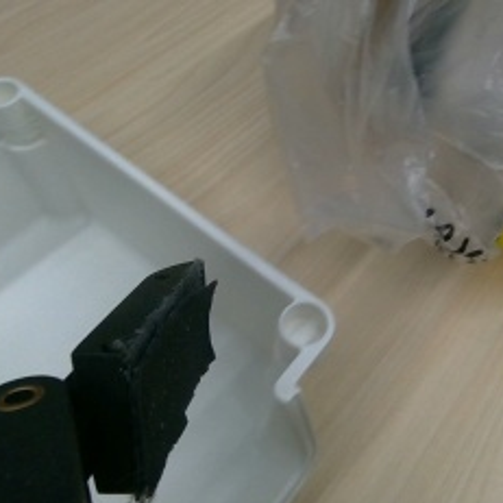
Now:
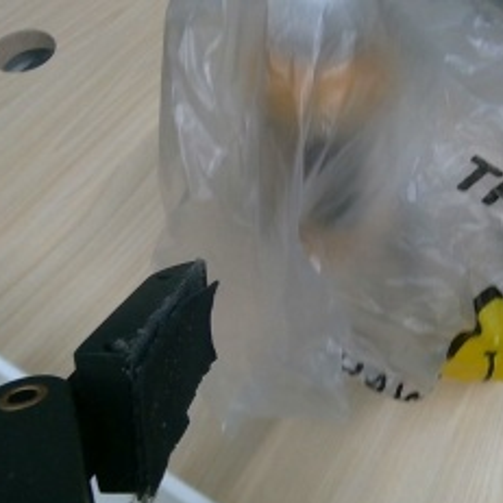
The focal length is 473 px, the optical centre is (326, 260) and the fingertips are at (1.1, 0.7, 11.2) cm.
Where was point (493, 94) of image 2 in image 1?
out of view
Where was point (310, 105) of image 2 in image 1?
out of view
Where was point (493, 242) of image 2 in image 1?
out of view
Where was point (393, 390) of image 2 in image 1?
[458, 243]
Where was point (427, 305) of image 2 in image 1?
out of view
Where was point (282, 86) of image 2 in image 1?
out of view
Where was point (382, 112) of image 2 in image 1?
out of view
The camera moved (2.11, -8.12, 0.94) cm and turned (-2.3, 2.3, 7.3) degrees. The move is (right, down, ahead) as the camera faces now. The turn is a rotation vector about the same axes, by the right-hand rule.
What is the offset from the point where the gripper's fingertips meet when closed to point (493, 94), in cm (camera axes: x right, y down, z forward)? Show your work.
Match in image 1: out of view, so can't triangulate
Depth by eye ≈ 25.7 cm
Right of the camera = (x − centre x) × depth / focal length = (493 − 326) × 25.7 / 473 = 9.1 cm
Down from the camera = (y − centre y) × depth / focal length = (94 − 260) × 25.7 / 473 = -9.0 cm
From the fingertips = (right, down, depth) − fingertips = (9.1, -9.0, 25.7) − (1.1, 0.7, 11.2) = (8.0, -9.7, 14.5) cm
Is that point where the fingertips would close? no
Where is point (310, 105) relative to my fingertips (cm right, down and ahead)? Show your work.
Match in image 1: out of view, so can't triangulate
Depth by eye ≈ 18.3 cm
Right of the camera = (x − centre x) × depth / focal length = (310 − 326) × 18.3 / 473 = -0.6 cm
Down from the camera = (y − centre y) × depth / focal length = (105 − 260) × 18.3 / 473 = -6.0 cm
From the fingertips = (right, down, depth) − fingertips = (-0.6, -6.0, 18.3) − (1.1, 0.7, 11.2) = (-1.7, -6.7, 7.1) cm
Is that point where the fingertips would close? no
